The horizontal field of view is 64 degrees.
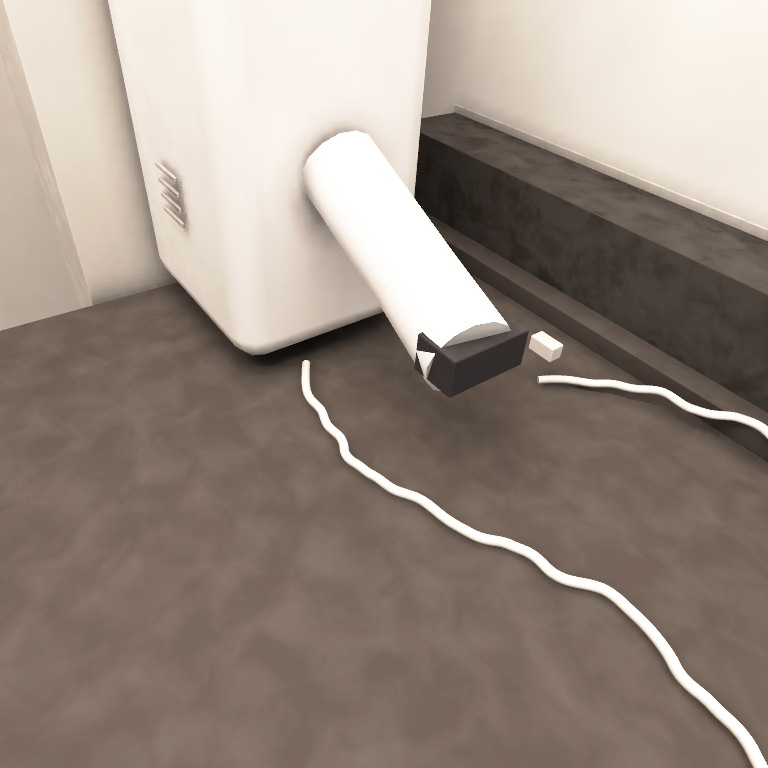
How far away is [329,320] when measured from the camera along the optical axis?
2.535ft

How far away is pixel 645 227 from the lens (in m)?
0.788

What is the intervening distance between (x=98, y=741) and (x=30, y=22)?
0.711 metres

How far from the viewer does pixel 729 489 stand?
66.2 cm

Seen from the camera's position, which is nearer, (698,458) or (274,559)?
(274,559)

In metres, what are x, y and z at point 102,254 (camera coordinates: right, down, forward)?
(-0.391, -0.180, 0.850)

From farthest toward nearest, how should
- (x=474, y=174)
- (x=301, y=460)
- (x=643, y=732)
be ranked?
1. (x=474, y=174)
2. (x=301, y=460)
3. (x=643, y=732)

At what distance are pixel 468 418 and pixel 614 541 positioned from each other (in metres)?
0.212

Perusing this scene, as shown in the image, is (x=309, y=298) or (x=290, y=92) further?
(x=309, y=298)

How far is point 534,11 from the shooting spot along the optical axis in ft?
3.046

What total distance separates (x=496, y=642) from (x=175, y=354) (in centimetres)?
52.5

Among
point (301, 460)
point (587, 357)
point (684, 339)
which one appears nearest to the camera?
point (301, 460)

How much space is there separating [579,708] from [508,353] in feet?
0.957

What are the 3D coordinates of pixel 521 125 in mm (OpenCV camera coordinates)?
(230, -432, 1022)

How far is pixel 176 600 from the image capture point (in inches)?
20.81

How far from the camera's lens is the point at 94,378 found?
2.453ft

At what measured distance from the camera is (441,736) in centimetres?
45.6

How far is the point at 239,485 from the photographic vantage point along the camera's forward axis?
630mm

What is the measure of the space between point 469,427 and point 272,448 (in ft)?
0.746

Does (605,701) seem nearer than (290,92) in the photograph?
Yes

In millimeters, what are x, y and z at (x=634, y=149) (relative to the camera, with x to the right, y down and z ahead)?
(358, -335, 875)

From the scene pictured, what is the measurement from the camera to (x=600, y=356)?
838 millimetres

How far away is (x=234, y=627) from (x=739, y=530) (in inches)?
19.67
